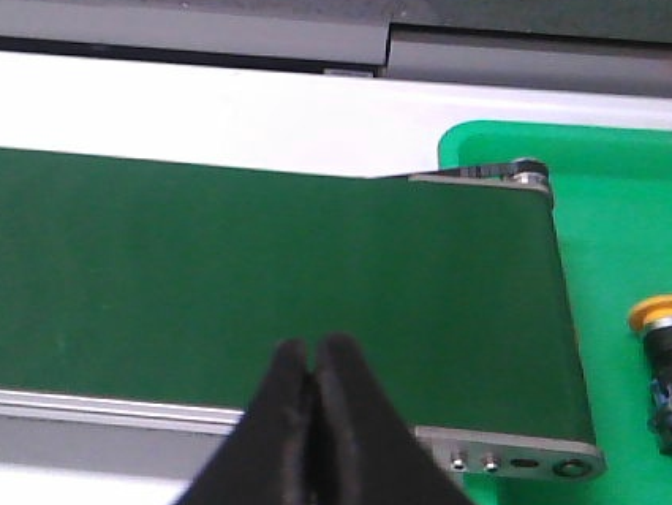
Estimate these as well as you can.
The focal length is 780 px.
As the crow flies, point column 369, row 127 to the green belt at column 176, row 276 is 9.3 in.
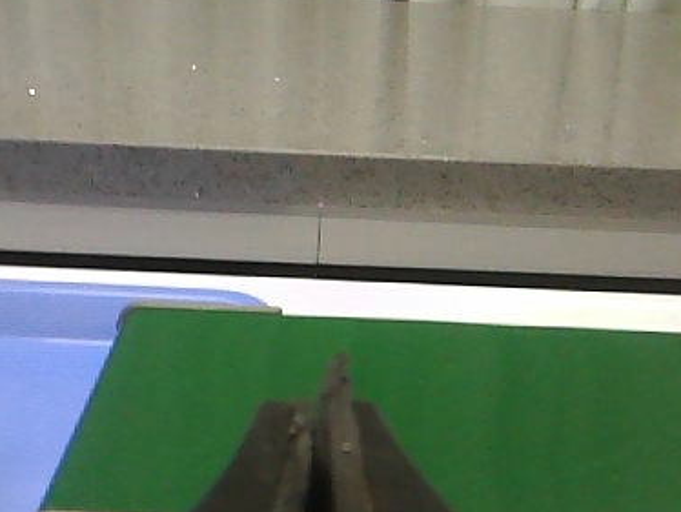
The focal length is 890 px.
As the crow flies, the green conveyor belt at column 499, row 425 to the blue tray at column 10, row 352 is 11.6 in.
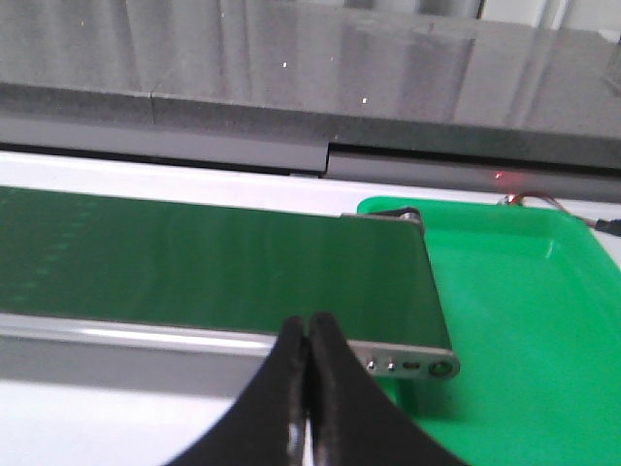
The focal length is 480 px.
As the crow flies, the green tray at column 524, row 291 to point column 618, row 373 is 4.3 in.
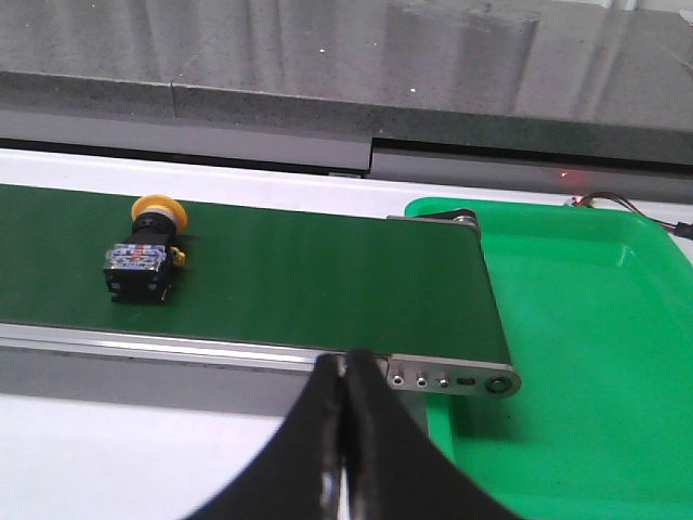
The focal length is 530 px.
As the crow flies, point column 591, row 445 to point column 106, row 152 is 22.7 in.
